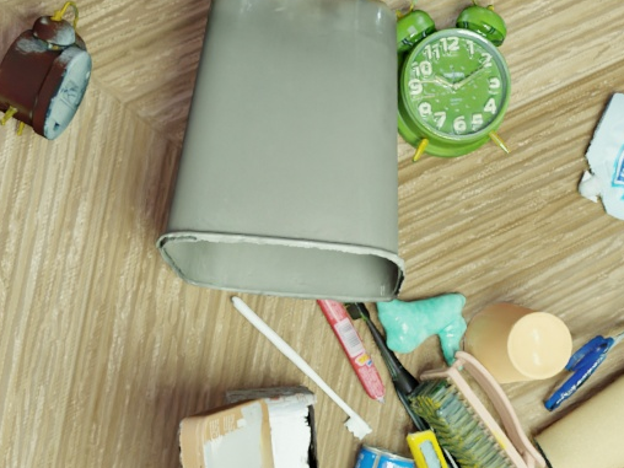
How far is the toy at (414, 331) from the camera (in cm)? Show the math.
Opposite edges: (379, 322), (466, 322)
True size parallel to the image plane: about 8.2 cm
Apparent size = 466 - 379 = 87 px
Focal length: about 1130 px
Distance = focal length * true size / apparent size = 1130 * 8.2 / 87 = 106.5 cm
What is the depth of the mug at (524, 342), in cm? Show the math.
Opposite edges: (462, 345), (573, 345)
True size parallel to the image plane: about 10.2 cm
Apparent size = 573 - 462 = 111 px
Distance = focal length * true size / apparent size = 1130 * 10.2 / 111 = 103.8 cm
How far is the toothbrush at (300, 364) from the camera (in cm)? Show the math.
Opposite edges: (230, 297), (367, 435)
True size parallel to the image plane: about 18.1 cm
Apparent size = sqrt((367 - 230)^2 + (435 - 297)^2) = 194 px
Distance = focal length * true size / apparent size = 1130 * 18.1 / 194 = 105.4 cm
